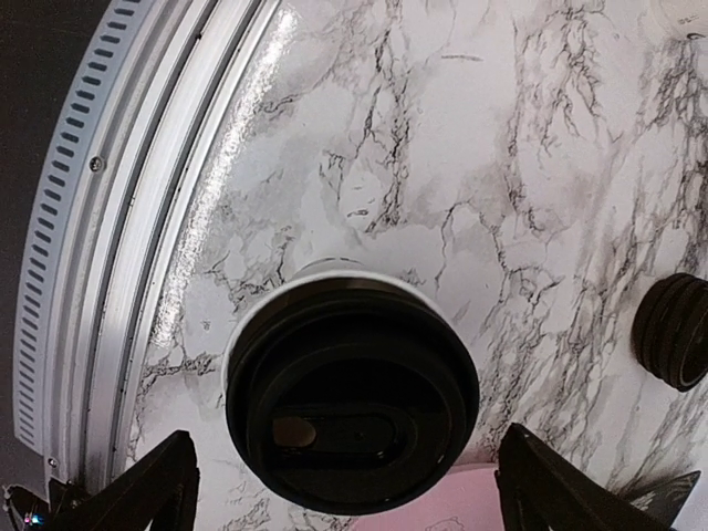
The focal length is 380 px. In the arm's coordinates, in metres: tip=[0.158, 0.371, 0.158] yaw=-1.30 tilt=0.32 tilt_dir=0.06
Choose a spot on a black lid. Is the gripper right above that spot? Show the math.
Black lid: pixel (352, 395)
Going straight down, the gripper lands at: (345, 428)
Error right in the picture ≈ 0.001 m
Error up in the picture ≈ 0.012 m
Picture right, in the arm's axes = (cos(yaw), sin(yaw)) = (cos(-1.30), sin(-1.30)) = (0.267, -0.964)
Picture up, in the arm's axes = (-sin(yaw), cos(yaw)) = (0.964, 0.267)
Move = error right × picture right + error up × picture up = 0.001 × (0.267, -0.964) + 0.012 × (0.964, 0.267) = (0.012, 0.002) m
New position = tip + move = (0.158, 0.371) + (0.012, 0.002) = (0.170, 0.373) m
Distance to move = √(0.012² + 0.002²) = 0.012 m
Lined up (within 0.02 m)? 0.012 < 0.02, so yes
